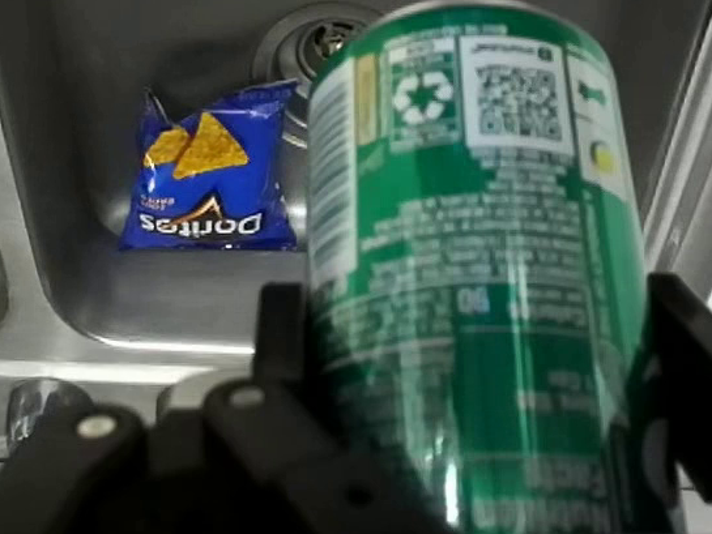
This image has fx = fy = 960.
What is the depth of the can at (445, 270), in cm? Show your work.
Physical size ≈ 5.2 cm
Edge pixels: (309, 273), (643, 266)
Size in pixels = sqrt((643 - 309)^2 + (273 - 266)^2) = 334 px
Distance = focal length * physical size / size in pixels = 960 * 5.2 / 334 = 14.9 cm
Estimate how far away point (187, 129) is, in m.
0.588
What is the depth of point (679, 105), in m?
0.472
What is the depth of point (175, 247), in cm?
64.2
